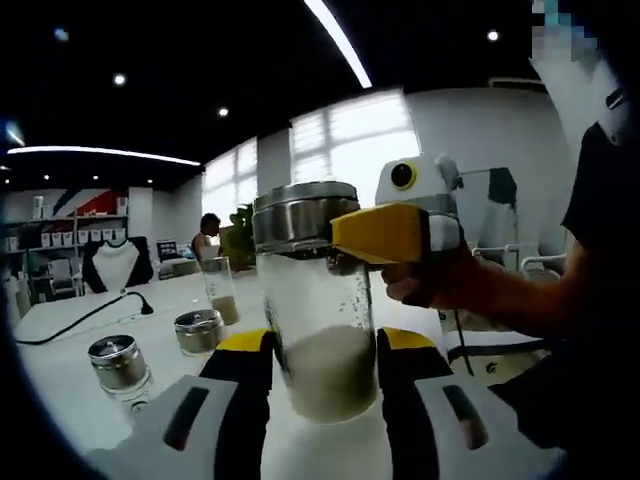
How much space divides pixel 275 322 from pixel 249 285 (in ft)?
2.146

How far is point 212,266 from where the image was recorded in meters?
0.331

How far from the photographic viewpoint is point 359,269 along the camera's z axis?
92 millimetres

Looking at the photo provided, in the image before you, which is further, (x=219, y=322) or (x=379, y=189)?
(x=379, y=189)

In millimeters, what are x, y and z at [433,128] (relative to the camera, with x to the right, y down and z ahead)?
(1248, -1292, 1984)

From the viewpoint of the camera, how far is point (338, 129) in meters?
2.545

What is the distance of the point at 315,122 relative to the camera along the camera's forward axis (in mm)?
2675

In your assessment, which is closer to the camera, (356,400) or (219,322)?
(356,400)

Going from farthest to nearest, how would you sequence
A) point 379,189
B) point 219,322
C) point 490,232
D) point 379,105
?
point 379,105 → point 490,232 → point 379,189 → point 219,322

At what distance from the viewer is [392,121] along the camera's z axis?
2.239 meters

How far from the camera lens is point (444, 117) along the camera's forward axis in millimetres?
1902

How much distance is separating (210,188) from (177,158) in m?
0.972

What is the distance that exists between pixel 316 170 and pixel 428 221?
9.052 feet

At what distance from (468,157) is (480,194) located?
1.681ft

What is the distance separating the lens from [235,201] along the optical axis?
3.365 m

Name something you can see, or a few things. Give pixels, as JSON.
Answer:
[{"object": "black cable", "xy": [80, 318]}]

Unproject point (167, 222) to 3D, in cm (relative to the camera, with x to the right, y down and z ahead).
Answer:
(-394.3, -41.2, 412.2)

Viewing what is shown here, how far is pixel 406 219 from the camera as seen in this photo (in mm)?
84
